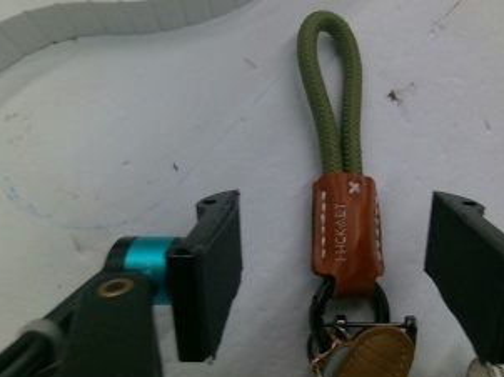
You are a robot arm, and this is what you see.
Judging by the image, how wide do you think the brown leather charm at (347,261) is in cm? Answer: The brown leather charm at (347,261) measures 2.2 cm across.
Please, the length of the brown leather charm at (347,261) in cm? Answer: The estimate for the length of the brown leather charm at (347,261) is 3.8 cm.
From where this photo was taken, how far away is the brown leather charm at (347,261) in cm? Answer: The distance between the lens and the brown leather charm at (347,261) is 11.1 cm.
